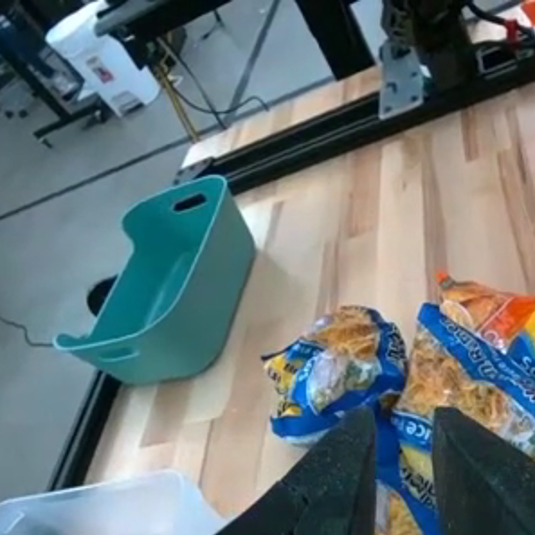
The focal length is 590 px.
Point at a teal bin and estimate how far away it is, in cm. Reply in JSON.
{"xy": [155, 341], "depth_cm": 47.7}
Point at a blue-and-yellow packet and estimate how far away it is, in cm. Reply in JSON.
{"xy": [335, 371], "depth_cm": 35.7}
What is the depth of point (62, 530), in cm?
44.0
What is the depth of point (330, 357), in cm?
36.5
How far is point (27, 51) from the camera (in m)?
3.921
